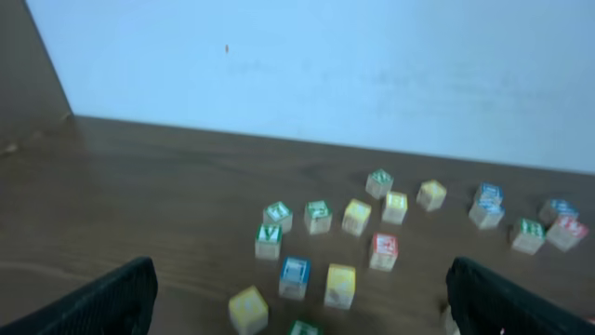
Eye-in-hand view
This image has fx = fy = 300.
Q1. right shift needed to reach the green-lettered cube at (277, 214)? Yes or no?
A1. no

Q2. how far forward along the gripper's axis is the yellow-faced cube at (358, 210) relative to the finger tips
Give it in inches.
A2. about 11.1 inches

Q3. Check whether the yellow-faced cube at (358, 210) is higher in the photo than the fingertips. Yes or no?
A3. yes

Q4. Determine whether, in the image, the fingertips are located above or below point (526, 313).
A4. above

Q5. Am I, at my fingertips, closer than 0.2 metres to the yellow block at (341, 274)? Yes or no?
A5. no

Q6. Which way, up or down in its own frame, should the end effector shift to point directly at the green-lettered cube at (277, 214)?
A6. down

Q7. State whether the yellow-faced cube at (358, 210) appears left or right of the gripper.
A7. right

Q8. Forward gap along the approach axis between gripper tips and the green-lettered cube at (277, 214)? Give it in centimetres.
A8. about 26.7 centimetres

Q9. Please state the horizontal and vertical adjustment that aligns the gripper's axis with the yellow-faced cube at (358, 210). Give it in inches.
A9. 3.2 inches to the right, then 6.6 inches down

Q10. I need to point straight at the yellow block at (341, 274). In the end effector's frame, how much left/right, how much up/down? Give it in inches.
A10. 1.9 inches to the right, then 7.2 inches down

